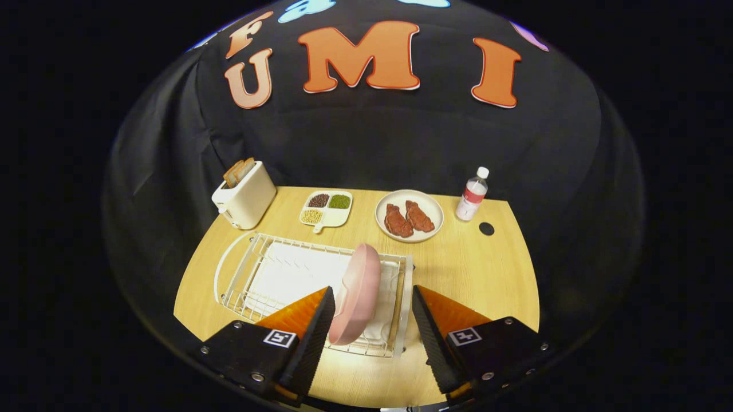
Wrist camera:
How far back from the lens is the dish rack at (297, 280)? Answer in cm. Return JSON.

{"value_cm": 37.3}

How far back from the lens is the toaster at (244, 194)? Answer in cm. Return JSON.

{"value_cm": 43.5}

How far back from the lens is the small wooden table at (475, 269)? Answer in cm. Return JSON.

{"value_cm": 38.8}

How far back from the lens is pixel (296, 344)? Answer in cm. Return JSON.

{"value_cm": 6.2}

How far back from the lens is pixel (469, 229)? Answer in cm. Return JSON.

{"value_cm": 48.1}

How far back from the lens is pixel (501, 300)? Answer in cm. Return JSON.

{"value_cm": 31.5}

